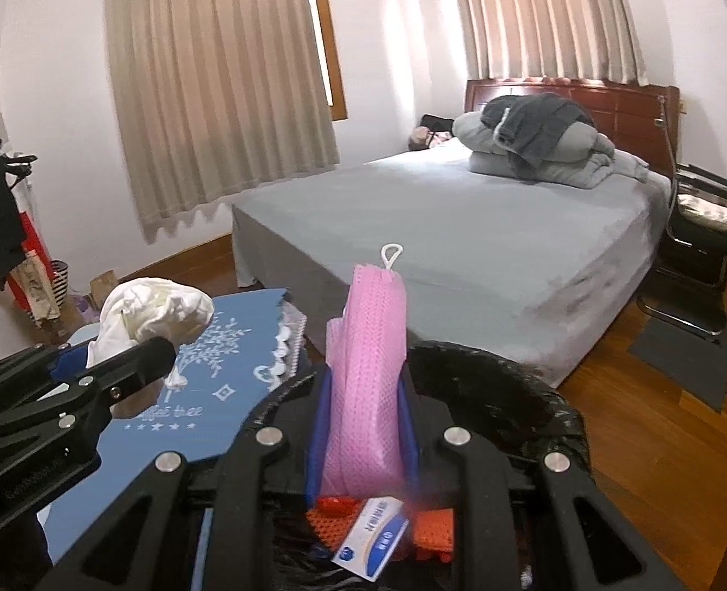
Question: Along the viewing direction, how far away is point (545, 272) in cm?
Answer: 61.4 cm

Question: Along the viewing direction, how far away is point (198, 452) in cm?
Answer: 31.6 cm

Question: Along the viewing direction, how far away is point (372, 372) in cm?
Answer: 10.6 cm

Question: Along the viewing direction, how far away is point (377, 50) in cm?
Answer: 230.6 cm

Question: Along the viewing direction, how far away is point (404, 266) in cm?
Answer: 71.3 cm

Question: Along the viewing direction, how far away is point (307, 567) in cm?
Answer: 23.6 cm

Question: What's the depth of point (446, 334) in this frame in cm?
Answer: 54.2 cm

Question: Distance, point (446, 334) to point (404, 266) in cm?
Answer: 22.0 cm

